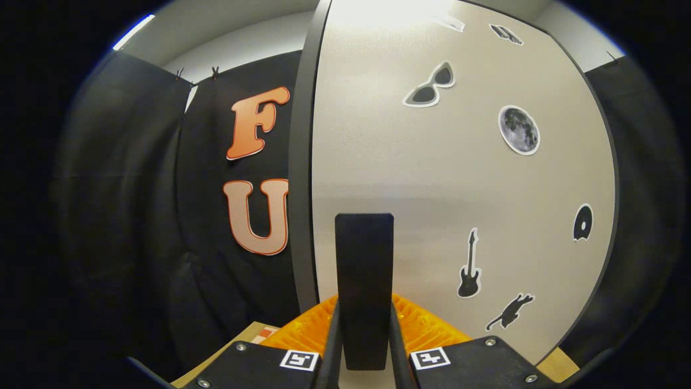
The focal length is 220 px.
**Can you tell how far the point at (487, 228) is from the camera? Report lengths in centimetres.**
About 13.1cm from the camera.

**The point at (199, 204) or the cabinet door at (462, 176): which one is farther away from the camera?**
The point at (199, 204) is further away.

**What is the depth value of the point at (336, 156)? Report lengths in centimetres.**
Its depth is about 14.3cm.

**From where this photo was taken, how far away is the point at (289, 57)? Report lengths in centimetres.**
I'd estimate 78.9cm.

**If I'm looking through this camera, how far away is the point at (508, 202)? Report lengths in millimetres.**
Approximately 128mm.

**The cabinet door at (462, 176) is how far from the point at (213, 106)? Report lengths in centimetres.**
About 112.0cm.

